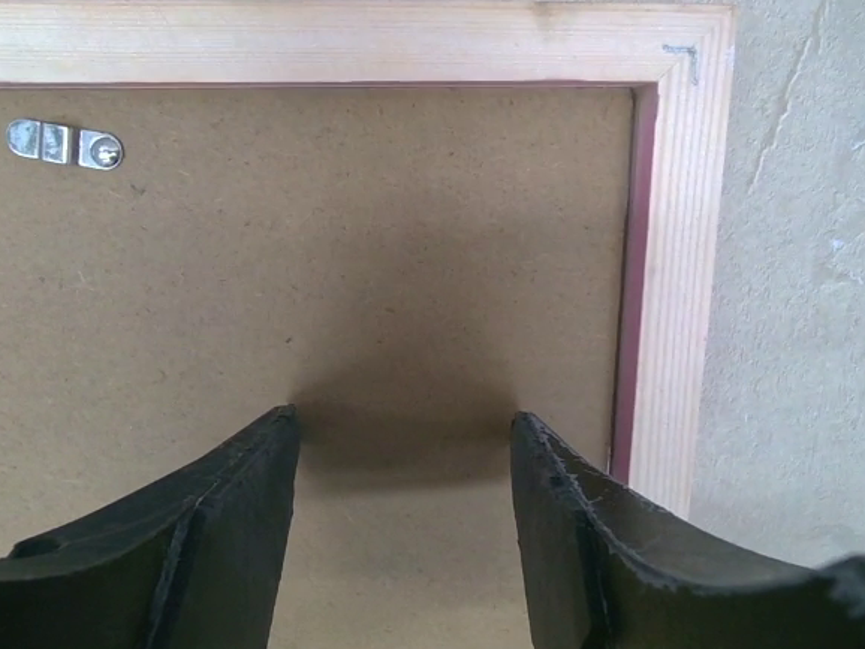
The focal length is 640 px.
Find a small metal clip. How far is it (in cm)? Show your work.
Position in the image: (39, 139)
Endpoints: (6, 134), (121, 155)
Apparent size = √((121 − 6)² + (155 − 134)²) = 117 px
Physical size ≈ 2.5 cm
Depth = focal length × physical size ÷ apparent size = 640 × 2.5 ÷ 117 = 13.7 cm
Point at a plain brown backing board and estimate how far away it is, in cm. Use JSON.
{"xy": [338, 251], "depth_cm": 14.6}
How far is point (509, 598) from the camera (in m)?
0.171
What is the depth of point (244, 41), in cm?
13.1
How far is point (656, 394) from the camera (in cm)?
15.5
